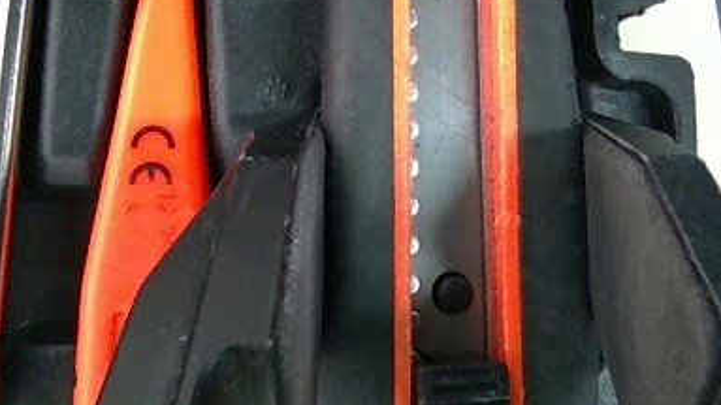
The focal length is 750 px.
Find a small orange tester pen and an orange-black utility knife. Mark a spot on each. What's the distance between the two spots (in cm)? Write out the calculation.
Small orange tester pen: at (147, 189), depth ≈ 9.6 cm
Orange-black utility knife: at (437, 115), depth ≈ 10.8 cm
Offset in the image plane ≈ 3.9 cm
Depth offset = 10.8 - 9.6 = 1.2 cm
Distance = sqrt(offset in the image plane^2 + depth offset^2) = sqrt(3.9^2 + 1.2^2) = 4.1 cm
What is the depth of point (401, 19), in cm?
10.6
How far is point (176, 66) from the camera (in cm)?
10.1
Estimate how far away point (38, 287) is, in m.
0.102
